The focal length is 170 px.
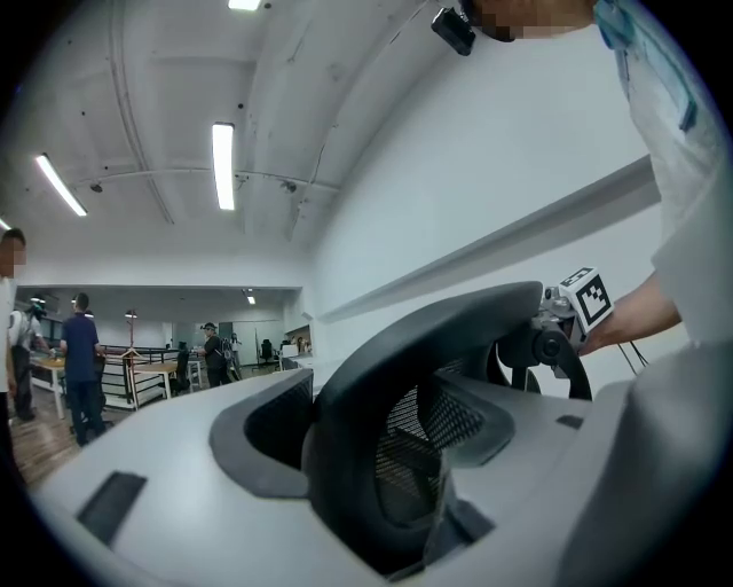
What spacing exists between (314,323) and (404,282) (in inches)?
89.50

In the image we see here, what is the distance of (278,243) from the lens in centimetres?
327.9

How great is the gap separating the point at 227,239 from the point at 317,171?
226.8cm

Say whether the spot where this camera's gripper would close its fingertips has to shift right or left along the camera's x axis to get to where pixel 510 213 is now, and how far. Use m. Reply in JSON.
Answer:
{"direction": "right", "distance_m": 0.688}

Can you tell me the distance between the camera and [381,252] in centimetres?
149.2

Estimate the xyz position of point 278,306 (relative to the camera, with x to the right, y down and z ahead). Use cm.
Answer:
(-317.9, 59.4, 593.3)

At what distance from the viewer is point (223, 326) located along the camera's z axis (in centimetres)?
467.8

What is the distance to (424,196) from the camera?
1090mm

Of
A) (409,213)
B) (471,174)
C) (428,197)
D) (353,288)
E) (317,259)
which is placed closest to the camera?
(471,174)

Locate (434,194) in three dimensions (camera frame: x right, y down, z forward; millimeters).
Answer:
(458, -639, 1014)

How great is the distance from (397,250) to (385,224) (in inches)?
12.07

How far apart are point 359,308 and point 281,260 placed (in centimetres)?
212.6

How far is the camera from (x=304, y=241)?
349.1cm

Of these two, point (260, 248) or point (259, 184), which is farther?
point (260, 248)

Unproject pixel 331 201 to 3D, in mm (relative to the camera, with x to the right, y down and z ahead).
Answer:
(-528, -1392, 2486)

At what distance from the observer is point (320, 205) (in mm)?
2540

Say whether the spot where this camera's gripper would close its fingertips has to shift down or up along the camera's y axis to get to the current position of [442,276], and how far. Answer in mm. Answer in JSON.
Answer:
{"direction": "up", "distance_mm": 150}

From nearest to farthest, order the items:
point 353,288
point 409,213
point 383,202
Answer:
point 409,213
point 383,202
point 353,288

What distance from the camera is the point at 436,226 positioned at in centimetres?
101.5

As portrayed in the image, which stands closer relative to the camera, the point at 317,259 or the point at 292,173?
the point at 292,173

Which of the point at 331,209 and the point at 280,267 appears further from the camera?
the point at 280,267

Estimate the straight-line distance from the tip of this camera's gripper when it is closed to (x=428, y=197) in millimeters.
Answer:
1242

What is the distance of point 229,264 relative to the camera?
2.693 meters

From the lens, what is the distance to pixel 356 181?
6.212 feet

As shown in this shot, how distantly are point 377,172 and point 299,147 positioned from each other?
112.1cm

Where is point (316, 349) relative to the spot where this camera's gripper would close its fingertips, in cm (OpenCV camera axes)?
(-92.2, 104.4, 296.2)

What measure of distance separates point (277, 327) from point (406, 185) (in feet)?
19.931
